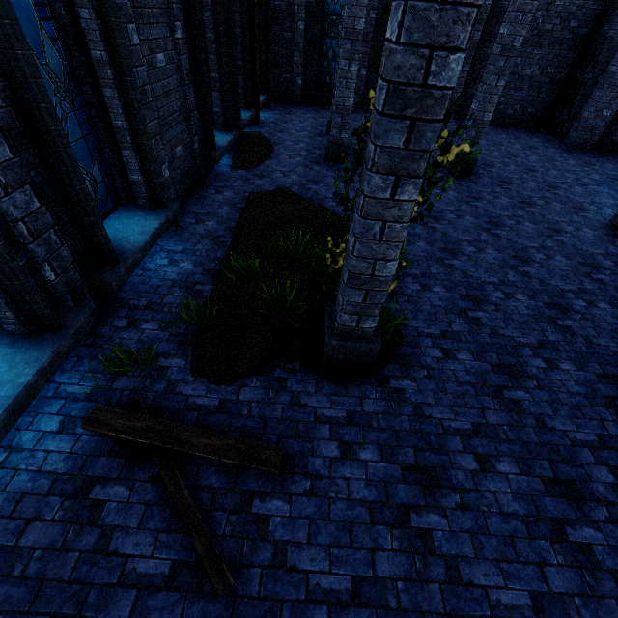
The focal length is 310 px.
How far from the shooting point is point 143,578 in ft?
8.13

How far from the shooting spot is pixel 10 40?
2.66m

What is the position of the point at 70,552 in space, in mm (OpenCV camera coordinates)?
(-1976, 2016, 2555)

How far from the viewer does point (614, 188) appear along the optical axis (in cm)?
1021

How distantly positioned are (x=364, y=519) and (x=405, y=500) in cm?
46

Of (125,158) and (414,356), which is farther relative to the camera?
(125,158)

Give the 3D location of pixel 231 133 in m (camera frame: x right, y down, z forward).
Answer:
(-2.29, -5.17, 9.12)

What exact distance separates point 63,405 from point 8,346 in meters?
0.82

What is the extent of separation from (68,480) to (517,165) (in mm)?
14441

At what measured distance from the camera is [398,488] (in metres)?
3.11

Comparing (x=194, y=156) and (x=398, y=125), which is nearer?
(x=398, y=125)

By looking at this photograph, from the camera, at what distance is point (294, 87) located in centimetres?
1502

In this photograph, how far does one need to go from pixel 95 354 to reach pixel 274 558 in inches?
125

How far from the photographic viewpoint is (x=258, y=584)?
251 centimetres

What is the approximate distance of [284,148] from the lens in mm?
10461

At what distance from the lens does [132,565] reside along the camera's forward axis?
2531 millimetres

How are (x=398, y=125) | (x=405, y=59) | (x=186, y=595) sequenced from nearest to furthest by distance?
(x=405, y=59)
(x=398, y=125)
(x=186, y=595)

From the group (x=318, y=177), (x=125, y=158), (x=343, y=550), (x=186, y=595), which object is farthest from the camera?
(x=318, y=177)

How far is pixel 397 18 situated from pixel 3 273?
3762 mm

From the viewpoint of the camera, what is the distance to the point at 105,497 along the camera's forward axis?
2.85m

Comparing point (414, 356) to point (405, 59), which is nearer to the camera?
point (405, 59)

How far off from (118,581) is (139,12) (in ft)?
23.4

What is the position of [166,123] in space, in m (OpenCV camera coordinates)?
(-2.70, -3.52, 5.85)
